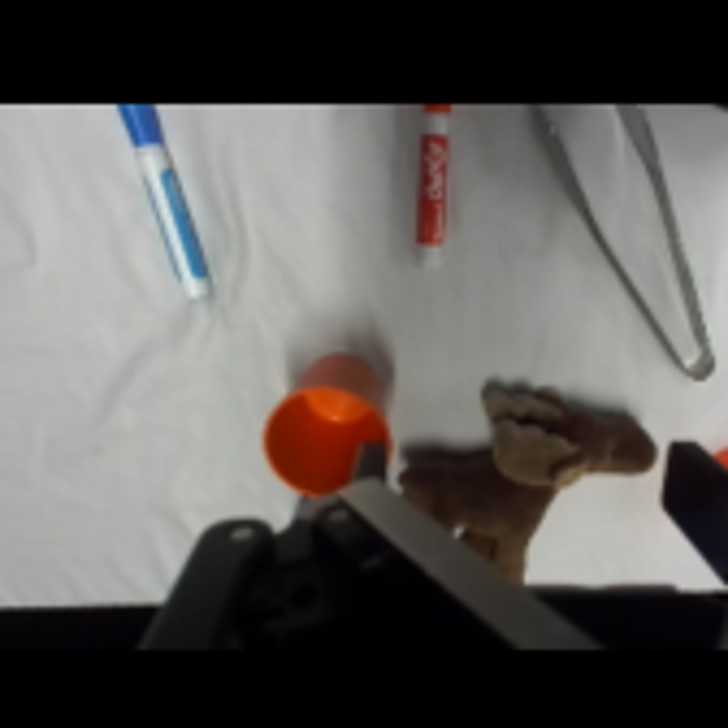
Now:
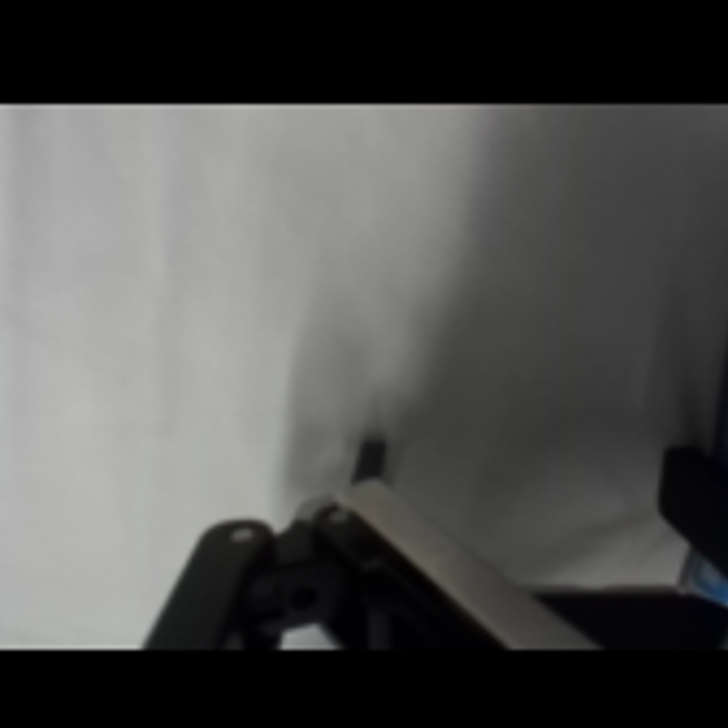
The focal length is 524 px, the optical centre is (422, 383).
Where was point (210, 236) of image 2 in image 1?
[30, 160]
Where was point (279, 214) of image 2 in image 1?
[55, 144]
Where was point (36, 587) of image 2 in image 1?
[11, 351]
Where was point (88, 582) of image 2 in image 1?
[34, 342]
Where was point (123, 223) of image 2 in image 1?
out of view
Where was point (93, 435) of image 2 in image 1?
[11, 266]
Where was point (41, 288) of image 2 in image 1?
out of view
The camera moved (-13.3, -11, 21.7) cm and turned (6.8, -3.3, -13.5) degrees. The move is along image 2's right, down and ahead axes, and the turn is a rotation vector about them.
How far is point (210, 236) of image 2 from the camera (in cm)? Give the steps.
Match in image 1: (30, 160)
Lens distortion: small
Without the rotation = (30, 160) rotated by (-6.8, 3.3, 13.5) degrees = (142, 163)
Disparity in y = 163 − 236 = -73 px
Pixels from centre = 163 − 383 = -220 px
Depth = (focal length × move down − pixels from centre × move ahead) ÷ disparity = (524 × (-11) − (-220) × 21.7) ÷ (-73) = (-5764 − (-4774)) ÷ (-73) = -990 ÷ (-73) = 13.6 cm
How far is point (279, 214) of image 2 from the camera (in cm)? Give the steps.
Match in image 1: (55, 144)
Lens distortion: small
Without the rotation = (55, 144) rotated by (-6.8, 3.3, 13.5) degrees = (168, 154)
Disparity in x = 168 − 279 = -111 px
Pixels from centre = 168 − 422 = -254 px
Depth = (focal length × move right − pixels from centre × move ahead) ÷ disparity = (524 × (-13.3) − (-254) × 21.7) ÷ (-111) = (-6969.2 − (-5511.8)) ÷ (-111) = -1457.4 ÷ (-111) = 13.1 cm
